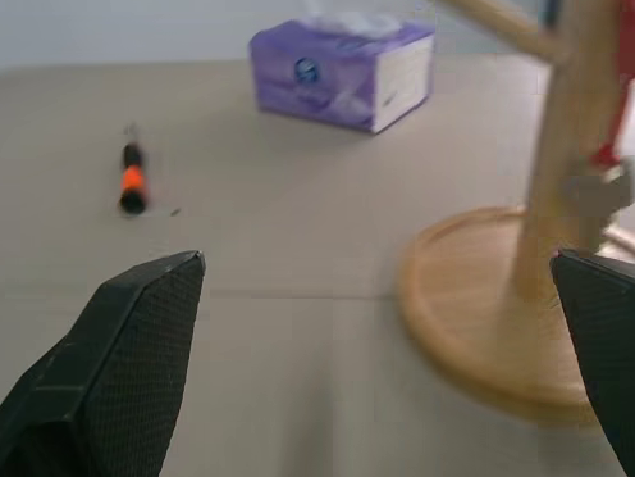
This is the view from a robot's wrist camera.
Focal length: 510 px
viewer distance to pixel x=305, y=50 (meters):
0.399
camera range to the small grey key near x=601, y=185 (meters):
0.170
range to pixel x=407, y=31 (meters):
0.408
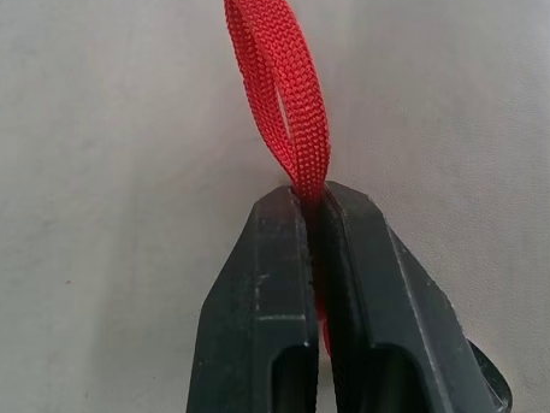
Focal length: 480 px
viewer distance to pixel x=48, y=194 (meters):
0.106
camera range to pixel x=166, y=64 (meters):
0.115
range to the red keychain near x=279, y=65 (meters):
0.080
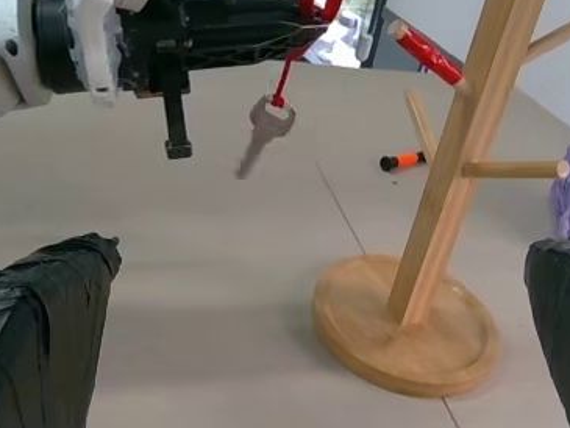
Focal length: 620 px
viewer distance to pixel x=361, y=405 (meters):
0.359
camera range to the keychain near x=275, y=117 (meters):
0.365
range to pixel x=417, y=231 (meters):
0.375
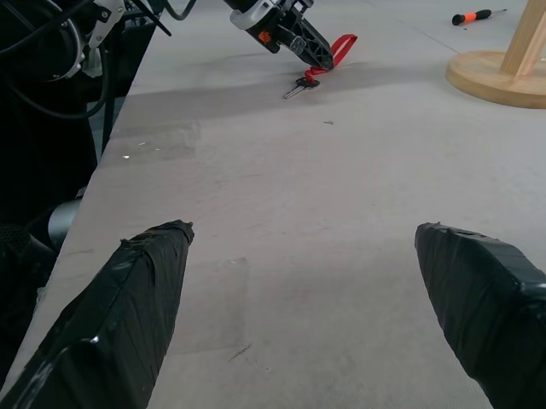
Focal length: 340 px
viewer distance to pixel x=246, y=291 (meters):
0.169
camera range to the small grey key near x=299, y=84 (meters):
0.351
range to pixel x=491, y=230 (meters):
0.190
